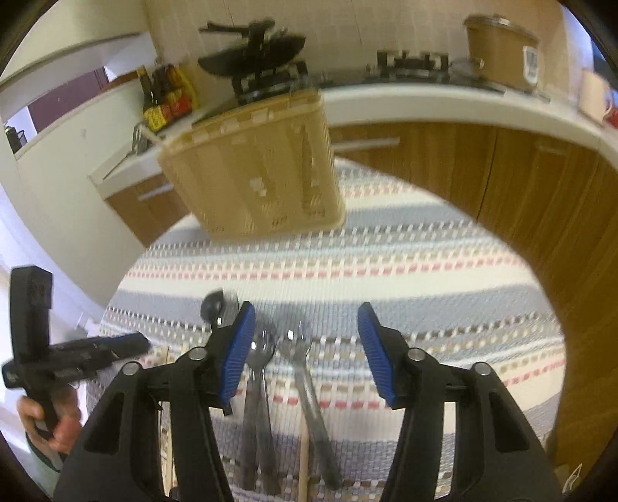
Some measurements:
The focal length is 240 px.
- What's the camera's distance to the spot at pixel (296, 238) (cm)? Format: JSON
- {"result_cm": 28.6}
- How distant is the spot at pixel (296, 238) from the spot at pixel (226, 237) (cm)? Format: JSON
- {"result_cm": 9.6}
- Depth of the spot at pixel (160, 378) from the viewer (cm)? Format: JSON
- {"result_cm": 6.4}
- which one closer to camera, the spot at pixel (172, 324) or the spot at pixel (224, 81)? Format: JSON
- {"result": "spot at pixel (172, 324)"}
